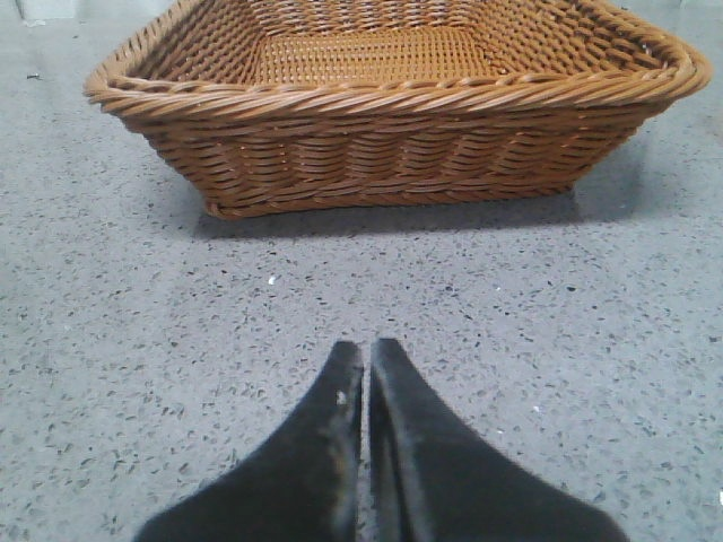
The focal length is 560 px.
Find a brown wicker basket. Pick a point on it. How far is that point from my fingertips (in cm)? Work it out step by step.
Where the fingertips would meet: pixel (360, 406), depth ≈ 11.6 cm
Brown wicker basket: pixel (395, 141), depth ≈ 21.9 cm
Forward = object depth − fingertip depth = 21.9 − 11.6 = 10.3 cm
Right of the fingertips ≈ 1.4 cm
Down from the fingertips ≈ -7.5 cm
Distance = √(forward² + right² + down²) = √(10.3² + 1.4² + (-7.5)²) = 12.8 cm
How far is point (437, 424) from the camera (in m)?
0.078
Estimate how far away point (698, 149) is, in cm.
30.3
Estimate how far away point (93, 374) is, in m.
0.181
